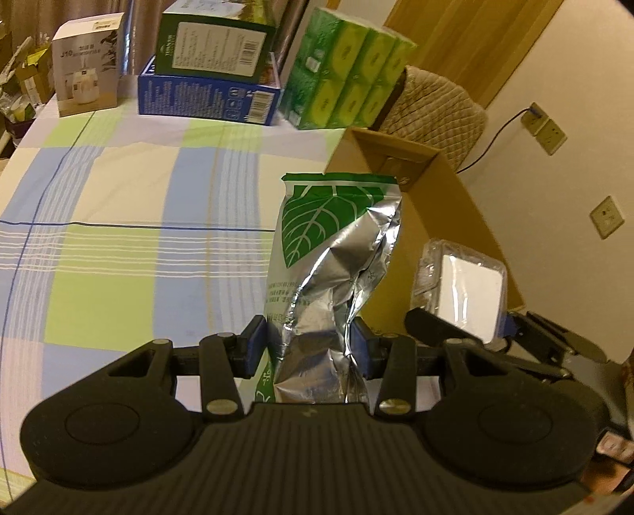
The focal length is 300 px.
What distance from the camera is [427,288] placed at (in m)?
0.190

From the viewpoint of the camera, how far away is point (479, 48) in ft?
2.000

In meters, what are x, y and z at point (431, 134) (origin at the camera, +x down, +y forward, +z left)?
(-0.362, 0.816, -0.380)

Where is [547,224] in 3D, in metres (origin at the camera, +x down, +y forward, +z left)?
(-0.077, 0.659, -0.699)

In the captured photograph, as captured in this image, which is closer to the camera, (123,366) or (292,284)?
(123,366)

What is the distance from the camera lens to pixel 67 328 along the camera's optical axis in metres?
0.252

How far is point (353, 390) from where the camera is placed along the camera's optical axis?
0.390ft

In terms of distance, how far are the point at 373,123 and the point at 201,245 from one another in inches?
23.80

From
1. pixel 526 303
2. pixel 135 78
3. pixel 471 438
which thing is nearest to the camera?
pixel 471 438

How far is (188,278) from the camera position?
0.351 m

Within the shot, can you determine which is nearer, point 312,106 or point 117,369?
point 117,369

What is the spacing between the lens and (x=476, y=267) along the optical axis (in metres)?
0.191

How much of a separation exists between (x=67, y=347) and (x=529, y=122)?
117.6cm

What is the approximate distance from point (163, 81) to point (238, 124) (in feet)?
0.590

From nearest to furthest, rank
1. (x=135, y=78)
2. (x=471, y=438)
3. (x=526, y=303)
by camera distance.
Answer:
(x=471, y=438), (x=135, y=78), (x=526, y=303)

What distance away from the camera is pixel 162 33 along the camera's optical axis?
347 mm

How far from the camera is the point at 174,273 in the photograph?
347 mm

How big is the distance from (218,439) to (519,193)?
39.25 inches

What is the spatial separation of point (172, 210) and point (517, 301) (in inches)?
20.91

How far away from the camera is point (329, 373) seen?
11.9 centimetres

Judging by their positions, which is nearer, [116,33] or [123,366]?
[123,366]

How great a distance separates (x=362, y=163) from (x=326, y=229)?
0.286 meters

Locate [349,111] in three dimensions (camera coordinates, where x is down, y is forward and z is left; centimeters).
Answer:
(-32.4, 62.7, -9.3)
